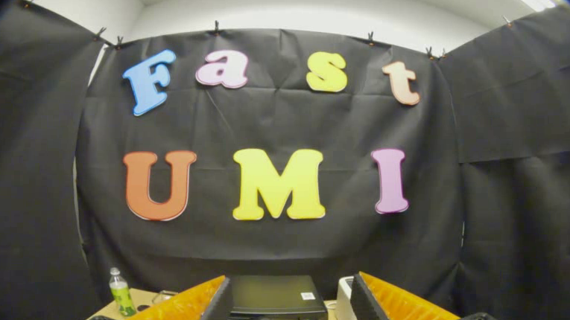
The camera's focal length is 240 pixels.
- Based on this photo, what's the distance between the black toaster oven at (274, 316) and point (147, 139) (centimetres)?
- Roughly 87.2 cm
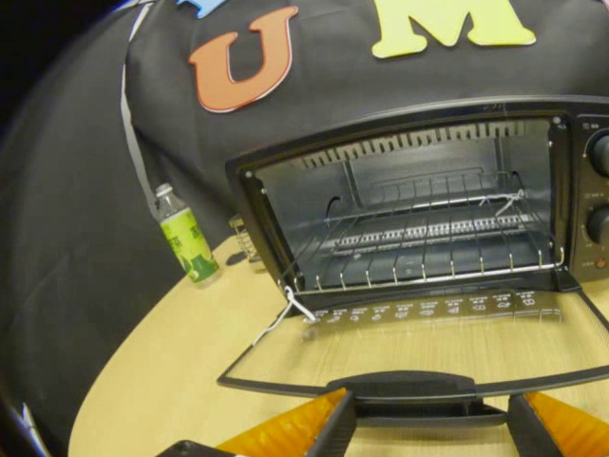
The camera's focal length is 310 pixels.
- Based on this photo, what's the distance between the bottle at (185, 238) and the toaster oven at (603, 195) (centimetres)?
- Roughly 53.7 cm
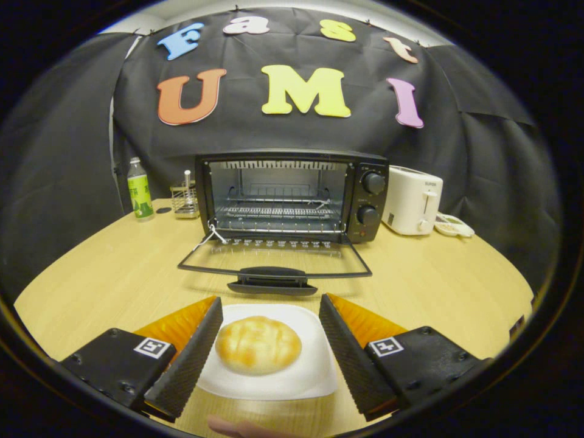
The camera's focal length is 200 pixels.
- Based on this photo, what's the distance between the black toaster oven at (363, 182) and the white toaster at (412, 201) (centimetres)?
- Roughly 16.9 cm
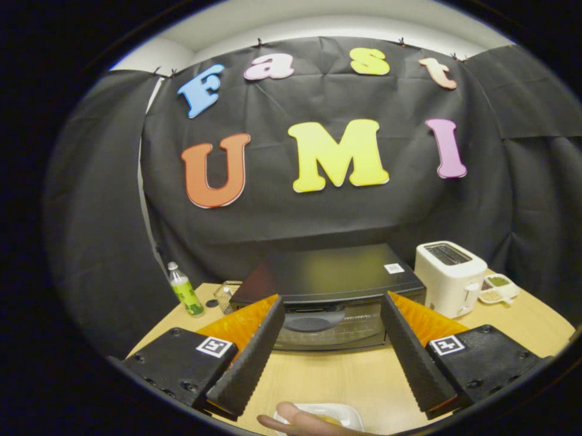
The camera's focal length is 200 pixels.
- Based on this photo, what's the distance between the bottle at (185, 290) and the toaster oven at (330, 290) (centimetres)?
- Roughly 41.9 cm
